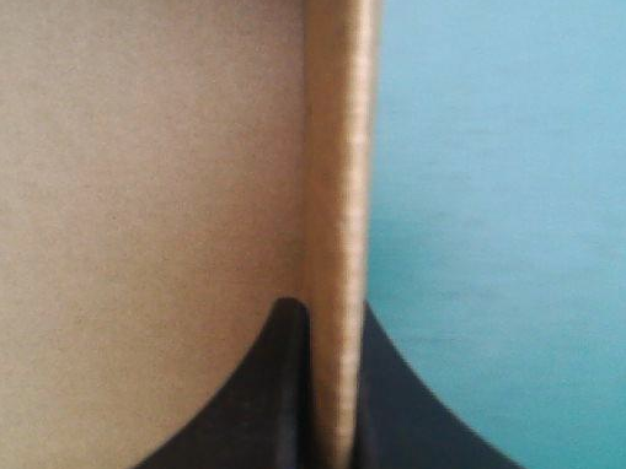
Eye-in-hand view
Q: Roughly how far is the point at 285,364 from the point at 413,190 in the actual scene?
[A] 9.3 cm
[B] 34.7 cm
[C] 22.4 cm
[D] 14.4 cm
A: [A]
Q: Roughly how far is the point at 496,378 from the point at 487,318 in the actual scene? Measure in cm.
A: 1.9 cm.
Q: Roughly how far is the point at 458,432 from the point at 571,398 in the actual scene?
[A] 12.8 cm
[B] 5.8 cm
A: [A]
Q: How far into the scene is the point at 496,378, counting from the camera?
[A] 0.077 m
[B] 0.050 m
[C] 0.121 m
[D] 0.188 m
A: [D]
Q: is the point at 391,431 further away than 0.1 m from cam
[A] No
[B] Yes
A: [A]
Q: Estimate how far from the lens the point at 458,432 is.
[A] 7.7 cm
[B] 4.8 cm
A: [A]
